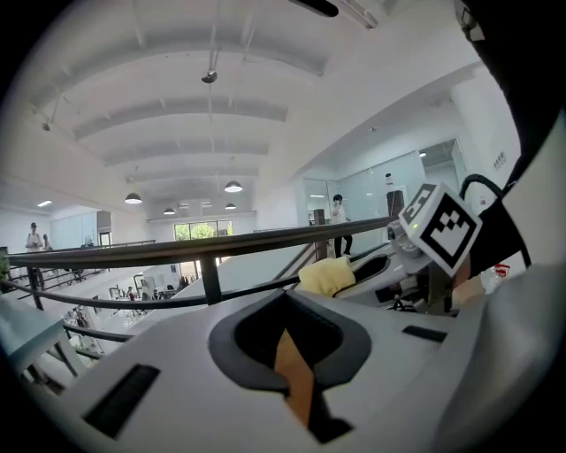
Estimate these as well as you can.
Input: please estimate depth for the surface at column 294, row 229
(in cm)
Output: 60.3 cm
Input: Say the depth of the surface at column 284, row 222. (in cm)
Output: 400.3 cm
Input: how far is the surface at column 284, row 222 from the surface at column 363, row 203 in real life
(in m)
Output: 2.321 m
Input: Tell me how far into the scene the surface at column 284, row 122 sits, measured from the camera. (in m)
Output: 2.787 m
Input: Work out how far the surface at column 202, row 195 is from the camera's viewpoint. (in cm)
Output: 540.5 cm
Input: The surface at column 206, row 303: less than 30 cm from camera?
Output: no
